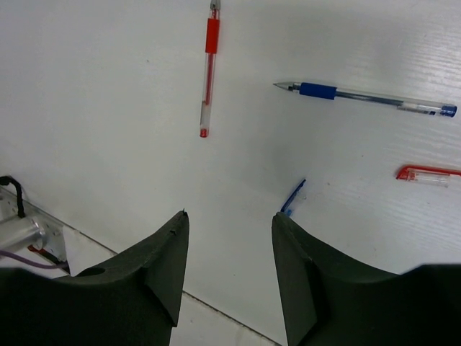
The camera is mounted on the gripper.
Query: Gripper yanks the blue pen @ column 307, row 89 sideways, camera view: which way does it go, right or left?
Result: left
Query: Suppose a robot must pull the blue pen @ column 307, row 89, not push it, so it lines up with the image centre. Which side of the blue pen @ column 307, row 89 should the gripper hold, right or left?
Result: left
